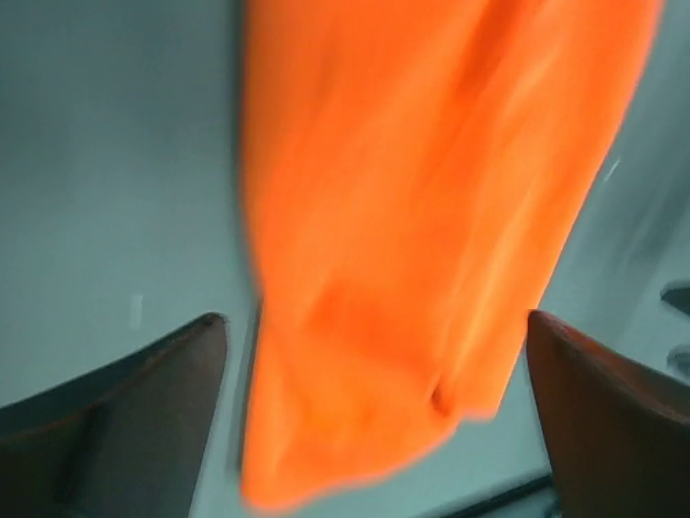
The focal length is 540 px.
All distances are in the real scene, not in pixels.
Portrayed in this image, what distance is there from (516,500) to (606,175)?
35.8 centimetres

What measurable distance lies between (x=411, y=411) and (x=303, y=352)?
9.4cm

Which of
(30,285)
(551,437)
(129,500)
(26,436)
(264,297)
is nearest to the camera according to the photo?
(26,436)

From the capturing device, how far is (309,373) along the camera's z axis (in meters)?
0.25

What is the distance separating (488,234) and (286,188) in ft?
0.38

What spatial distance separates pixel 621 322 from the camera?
0.43 m

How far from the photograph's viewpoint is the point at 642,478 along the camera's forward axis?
0.08 meters

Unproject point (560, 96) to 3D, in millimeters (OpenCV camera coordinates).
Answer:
(97, -73, 235)

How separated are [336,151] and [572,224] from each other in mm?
164

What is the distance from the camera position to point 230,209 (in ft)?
0.69

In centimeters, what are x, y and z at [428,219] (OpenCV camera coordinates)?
(3.8, -1.8, 24.1)

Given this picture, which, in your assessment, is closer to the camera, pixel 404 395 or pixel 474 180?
pixel 474 180

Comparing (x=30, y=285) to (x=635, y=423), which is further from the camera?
(x=30, y=285)

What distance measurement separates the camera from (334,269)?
228mm

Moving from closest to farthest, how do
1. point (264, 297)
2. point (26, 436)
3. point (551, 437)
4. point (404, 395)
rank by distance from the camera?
point (26, 436) < point (551, 437) < point (264, 297) < point (404, 395)

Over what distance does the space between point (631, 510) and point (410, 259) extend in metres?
0.17

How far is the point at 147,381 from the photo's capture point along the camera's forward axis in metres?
0.10

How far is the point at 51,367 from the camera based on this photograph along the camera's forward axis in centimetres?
20.8

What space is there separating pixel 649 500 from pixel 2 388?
21.3 centimetres

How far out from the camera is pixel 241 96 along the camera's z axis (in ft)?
0.61

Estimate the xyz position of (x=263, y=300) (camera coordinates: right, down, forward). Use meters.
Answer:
(-0.036, 0.018, 0.238)

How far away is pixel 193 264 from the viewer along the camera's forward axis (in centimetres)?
21.4

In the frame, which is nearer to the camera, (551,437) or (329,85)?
(551,437)
